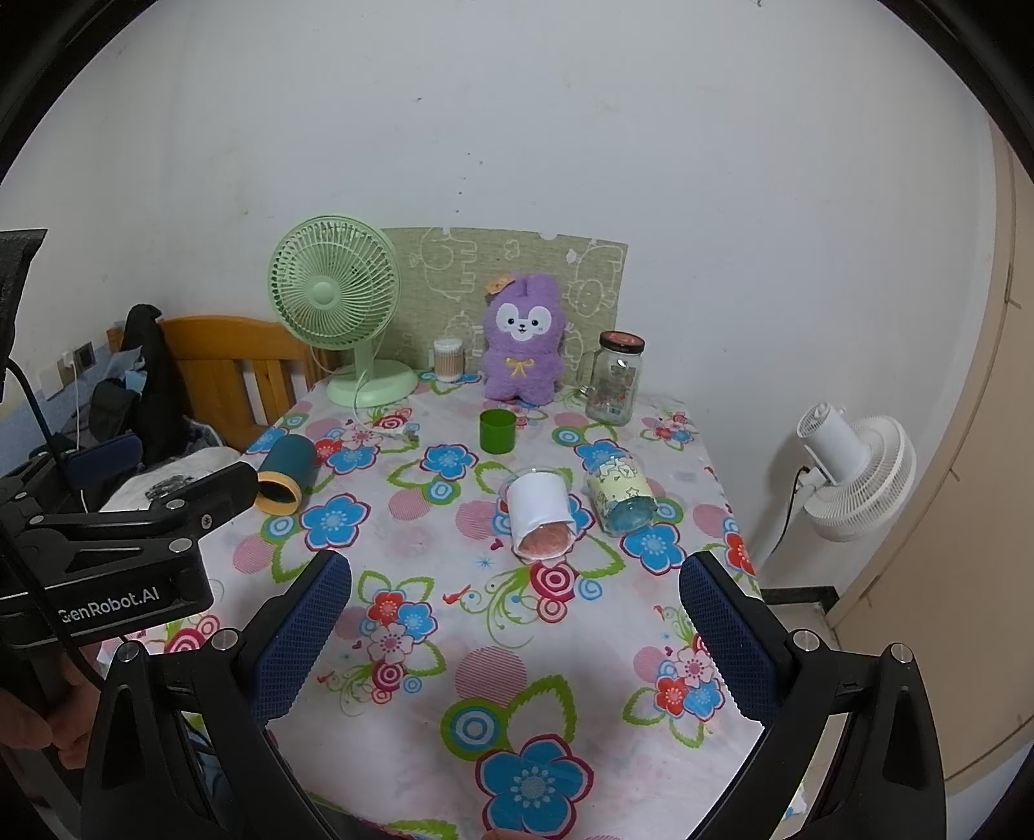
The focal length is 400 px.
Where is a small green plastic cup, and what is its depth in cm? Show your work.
Pixel: (497, 421)
Endpoints: (497, 408), (497, 453)
Span in pixels = 453 - 408 = 45 px
True span ≈ 6.7 cm
Depth = focal length * true span / span in pixels = 400 * 6.7 / 45 = 59.6 cm
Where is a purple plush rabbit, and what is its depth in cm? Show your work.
Pixel: (522, 362)
Endpoints: (485, 338), (559, 340)
Span in pixels = sqrt((559 - 485)^2 + (340 - 338)^2) = 74 px
True span ≈ 12.7 cm
Depth = focal length * true span / span in pixels = 400 * 12.7 / 74 = 68.6 cm
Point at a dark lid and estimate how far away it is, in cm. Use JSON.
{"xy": [622, 342], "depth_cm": 57.6}
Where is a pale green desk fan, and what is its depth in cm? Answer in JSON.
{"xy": [335, 267], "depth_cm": 48.7}
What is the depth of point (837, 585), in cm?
103.3
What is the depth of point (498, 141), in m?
0.542
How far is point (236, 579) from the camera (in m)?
0.332
